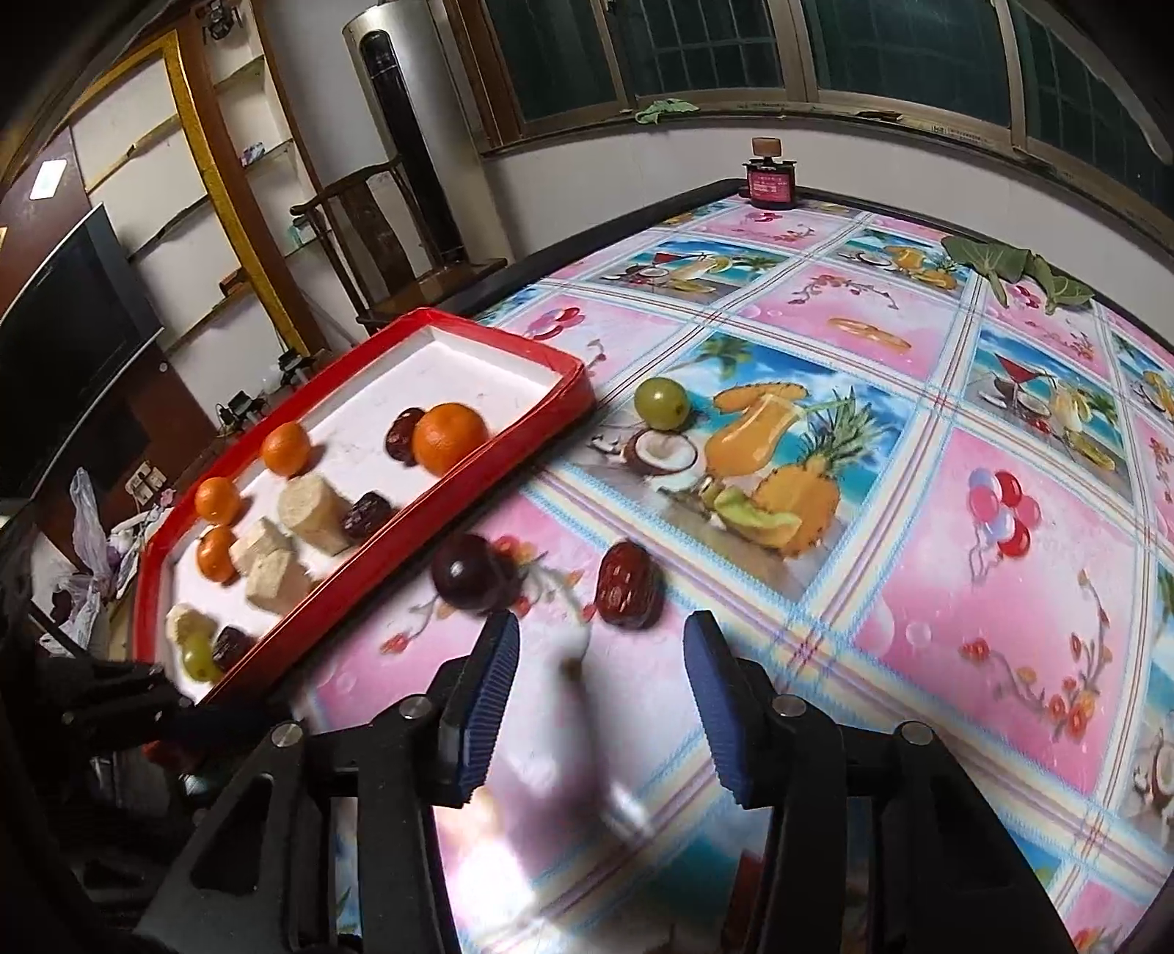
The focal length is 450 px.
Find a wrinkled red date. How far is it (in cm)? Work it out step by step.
Position in the image: (629, 591)
Endpoints: (624, 627), (636, 544)
Size in pixels = √((636 − 624)² + (627 − 544)²) = 84 px
Actual size ≈ 2.7 cm
Depth = focal length × actual size / size in pixels = 450 × 2.7 / 84 = 14.5 cm
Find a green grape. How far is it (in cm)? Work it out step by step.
Position in the image: (662, 402)
Endpoints: (635, 404), (690, 404)
Size in pixels = 690 − 635 = 55 px
Actual size ≈ 2.5 cm
Depth = focal length × actual size / size in pixels = 450 × 2.5 / 55 = 20.5 cm
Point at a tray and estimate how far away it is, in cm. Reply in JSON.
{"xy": [527, 389], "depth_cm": 24.3}
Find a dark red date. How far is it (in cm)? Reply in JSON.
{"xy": [397, 442], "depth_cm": 21.0}
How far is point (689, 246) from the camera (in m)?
0.361
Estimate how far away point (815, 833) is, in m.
0.045
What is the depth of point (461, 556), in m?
0.153
